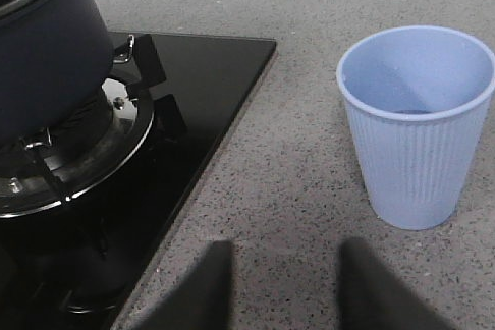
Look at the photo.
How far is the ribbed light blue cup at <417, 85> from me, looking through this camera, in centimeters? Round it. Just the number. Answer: 31
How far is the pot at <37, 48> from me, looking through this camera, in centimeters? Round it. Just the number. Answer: 32
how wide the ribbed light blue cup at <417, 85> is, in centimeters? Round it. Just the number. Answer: 8
